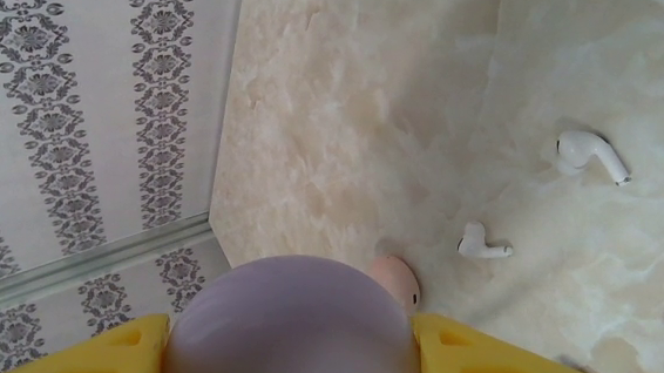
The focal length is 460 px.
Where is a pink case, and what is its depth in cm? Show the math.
Pixel: (394, 278)
Edge pixels: (376, 257), (419, 303)
Apparent span = √((419 − 376)² + (303 − 257)²) = 63 px
Physical span ≈ 4.7 cm
Depth = focal length × physical span ÷ apparent span = 460 × 4.7 ÷ 63 = 34.3 cm
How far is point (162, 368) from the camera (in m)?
0.08
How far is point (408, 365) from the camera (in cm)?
8.2
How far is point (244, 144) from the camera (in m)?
0.58
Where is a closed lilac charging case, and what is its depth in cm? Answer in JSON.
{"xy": [289, 351], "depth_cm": 7.6}
